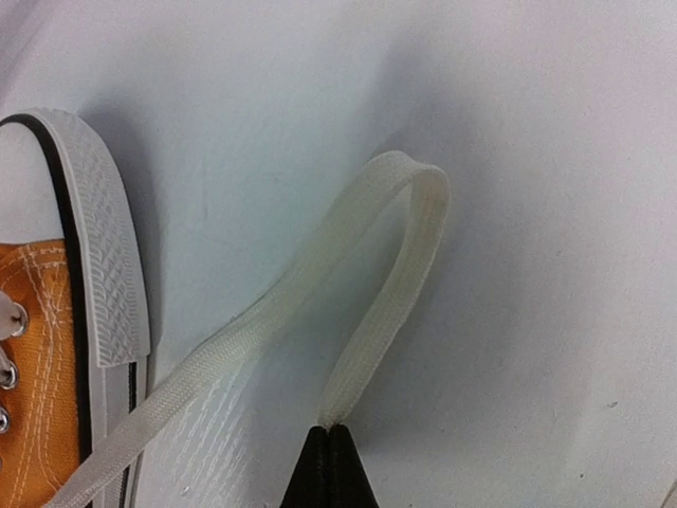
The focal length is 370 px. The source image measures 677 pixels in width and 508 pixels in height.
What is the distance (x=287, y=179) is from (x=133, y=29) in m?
0.116

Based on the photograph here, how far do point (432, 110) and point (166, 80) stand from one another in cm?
9.9

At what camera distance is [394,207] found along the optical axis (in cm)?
10.1

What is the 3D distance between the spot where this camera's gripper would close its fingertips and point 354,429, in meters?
0.005

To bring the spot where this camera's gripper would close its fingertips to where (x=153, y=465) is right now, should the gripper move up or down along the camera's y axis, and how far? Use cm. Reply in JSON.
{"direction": "down", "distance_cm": 2.3}

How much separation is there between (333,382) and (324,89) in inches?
3.54

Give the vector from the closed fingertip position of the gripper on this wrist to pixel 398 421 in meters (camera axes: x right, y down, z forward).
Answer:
(0.017, -0.004, 0.000)

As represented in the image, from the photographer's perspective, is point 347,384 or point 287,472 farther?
point 347,384

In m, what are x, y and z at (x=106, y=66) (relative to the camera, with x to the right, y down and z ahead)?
(-0.103, -0.086, 0.130)

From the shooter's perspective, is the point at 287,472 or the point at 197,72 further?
the point at 197,72

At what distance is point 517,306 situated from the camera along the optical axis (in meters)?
0.093

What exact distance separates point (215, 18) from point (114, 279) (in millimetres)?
109

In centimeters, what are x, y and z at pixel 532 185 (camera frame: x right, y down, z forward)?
(6.0, -2.0, 9.6)

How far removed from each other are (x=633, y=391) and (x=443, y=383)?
66mm

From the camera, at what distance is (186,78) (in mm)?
119

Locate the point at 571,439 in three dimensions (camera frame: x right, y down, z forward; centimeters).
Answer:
(7.3, 5.6, 8.4)

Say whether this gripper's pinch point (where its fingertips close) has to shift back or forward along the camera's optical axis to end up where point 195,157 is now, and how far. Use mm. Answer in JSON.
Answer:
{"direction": "forward", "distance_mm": 20}

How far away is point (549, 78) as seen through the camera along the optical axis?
0.323 feet

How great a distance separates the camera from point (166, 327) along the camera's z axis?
0.354ft

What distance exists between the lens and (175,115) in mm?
118

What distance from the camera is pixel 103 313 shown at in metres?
0.086

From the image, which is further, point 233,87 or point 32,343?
point 233,87

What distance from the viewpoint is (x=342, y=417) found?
0.096 metres

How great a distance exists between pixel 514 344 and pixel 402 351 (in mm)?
32

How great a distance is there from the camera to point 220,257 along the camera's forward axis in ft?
0.354
